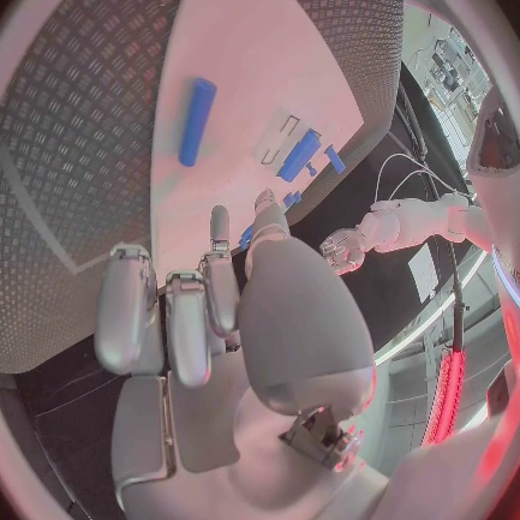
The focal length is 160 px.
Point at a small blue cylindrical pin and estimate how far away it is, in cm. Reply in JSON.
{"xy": [203, 91], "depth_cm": 7.1}
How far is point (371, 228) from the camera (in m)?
0.330
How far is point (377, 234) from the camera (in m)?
0.325
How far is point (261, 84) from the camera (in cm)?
10.1
